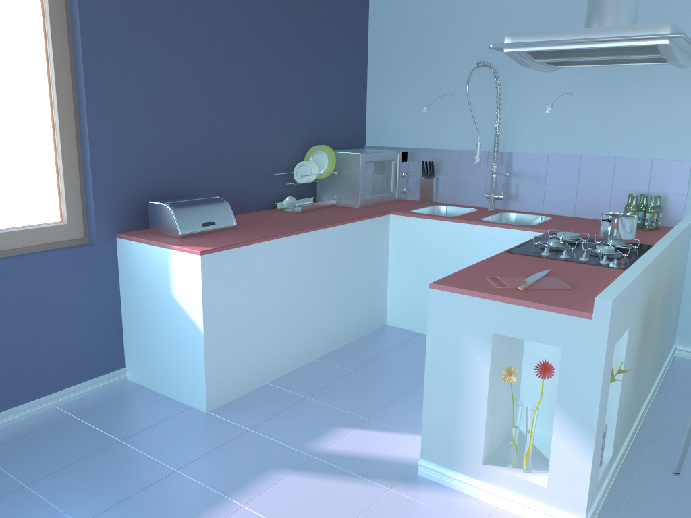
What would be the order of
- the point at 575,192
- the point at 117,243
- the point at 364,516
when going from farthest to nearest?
1. the point at 575,192
2. the point at 117,243
3. the point at 364,516

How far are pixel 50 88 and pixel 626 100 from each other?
3.00m

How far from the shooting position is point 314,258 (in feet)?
10.5

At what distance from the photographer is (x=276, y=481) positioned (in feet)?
7.23

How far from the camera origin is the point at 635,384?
94.6 inches

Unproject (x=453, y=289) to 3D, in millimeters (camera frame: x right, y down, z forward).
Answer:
(370, 106, 2058)

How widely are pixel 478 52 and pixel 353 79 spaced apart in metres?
0.89

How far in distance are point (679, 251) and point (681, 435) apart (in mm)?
929

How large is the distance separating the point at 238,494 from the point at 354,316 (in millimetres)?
1614

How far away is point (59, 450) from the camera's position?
94.0 inches

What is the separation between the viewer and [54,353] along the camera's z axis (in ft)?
8.90

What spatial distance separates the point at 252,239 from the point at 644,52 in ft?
5.90

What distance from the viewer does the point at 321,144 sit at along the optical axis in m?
4.06

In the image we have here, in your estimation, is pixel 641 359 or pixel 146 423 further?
pixel 146 423

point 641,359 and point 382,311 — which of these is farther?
point 382,311

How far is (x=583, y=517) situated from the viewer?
6.32ft

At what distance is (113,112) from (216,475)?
1.69 meters

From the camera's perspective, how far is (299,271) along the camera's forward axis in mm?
3109

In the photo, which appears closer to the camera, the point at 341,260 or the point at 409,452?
the point at 409,452

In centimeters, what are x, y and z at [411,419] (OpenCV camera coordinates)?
(30, 72, 269)

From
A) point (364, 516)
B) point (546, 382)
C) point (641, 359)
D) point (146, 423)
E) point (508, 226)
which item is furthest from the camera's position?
point (508, 226)

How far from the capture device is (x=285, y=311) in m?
3.06

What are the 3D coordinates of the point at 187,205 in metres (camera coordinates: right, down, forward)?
(-0.76, -0.26, 2.88)
